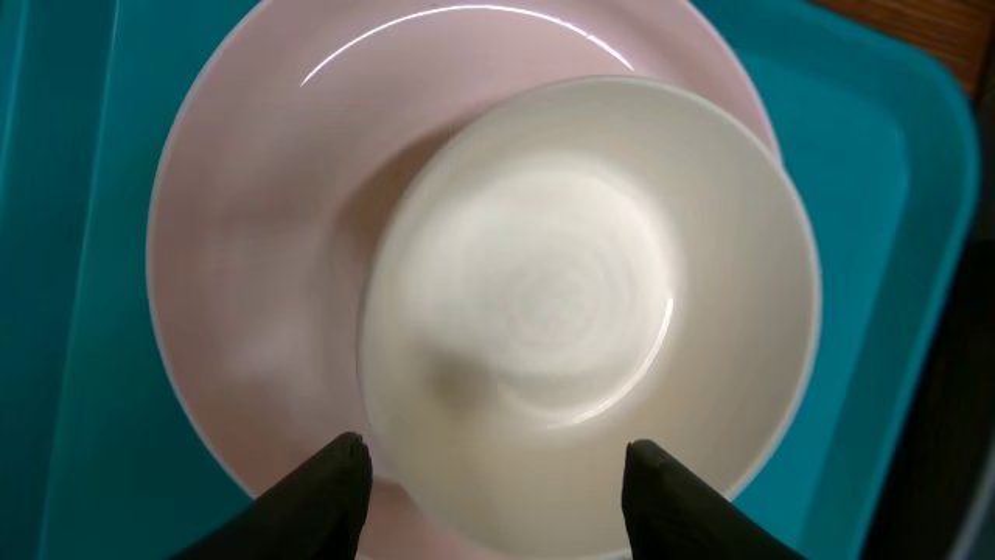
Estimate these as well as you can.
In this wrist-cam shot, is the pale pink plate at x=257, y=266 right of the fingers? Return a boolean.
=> False
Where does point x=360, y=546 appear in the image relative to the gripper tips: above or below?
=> Below
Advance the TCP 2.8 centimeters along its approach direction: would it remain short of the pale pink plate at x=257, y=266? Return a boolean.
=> True
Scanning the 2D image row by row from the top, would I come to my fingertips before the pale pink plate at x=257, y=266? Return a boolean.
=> False
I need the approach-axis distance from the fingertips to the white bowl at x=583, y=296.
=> 8.2 centimeters
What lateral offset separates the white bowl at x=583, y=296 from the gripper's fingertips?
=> 2.9 centimeters to the right
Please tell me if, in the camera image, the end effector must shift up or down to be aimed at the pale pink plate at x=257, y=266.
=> Up
